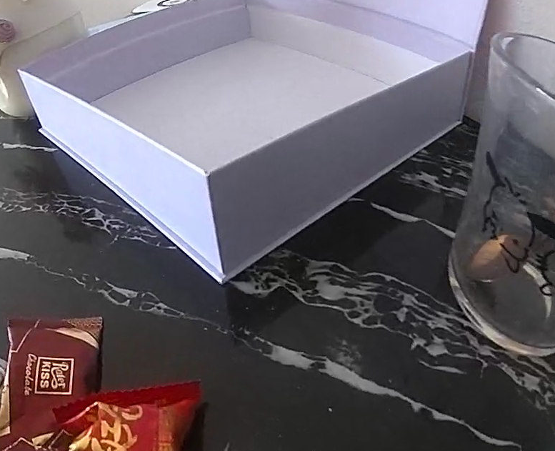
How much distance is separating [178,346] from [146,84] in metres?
0.25

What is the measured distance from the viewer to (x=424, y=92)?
23.6 cm

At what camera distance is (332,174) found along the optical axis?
0.691ft

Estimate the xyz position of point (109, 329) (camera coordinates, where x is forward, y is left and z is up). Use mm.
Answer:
(174, 71, -43)

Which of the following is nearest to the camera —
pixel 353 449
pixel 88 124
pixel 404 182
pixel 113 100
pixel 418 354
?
pixel 353 449

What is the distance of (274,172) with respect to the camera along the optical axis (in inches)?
7.03

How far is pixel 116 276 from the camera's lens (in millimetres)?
195

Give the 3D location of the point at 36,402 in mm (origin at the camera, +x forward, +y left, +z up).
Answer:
(135, 89, -63)

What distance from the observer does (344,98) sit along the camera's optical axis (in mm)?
309

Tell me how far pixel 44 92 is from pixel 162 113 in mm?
85

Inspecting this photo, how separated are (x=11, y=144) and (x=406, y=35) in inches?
12.08

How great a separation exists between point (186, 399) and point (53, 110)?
208mm

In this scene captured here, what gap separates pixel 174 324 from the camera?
0.18 m

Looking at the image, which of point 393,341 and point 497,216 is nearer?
point 497,216

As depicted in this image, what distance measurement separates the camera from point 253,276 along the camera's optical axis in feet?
0.64

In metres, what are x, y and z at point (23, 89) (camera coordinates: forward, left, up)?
(0.297, 0.189, 0.120)

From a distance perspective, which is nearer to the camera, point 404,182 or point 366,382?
point 366,382

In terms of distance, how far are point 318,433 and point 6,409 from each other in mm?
115

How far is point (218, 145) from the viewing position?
26.6 cm

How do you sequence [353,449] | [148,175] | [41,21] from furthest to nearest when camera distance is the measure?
1. [41,21]
2. [148,175]
3. [353,449]

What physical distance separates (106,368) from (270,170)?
0.341ft

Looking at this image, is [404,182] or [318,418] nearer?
[318,418]

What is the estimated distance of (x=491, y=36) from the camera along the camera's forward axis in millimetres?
258
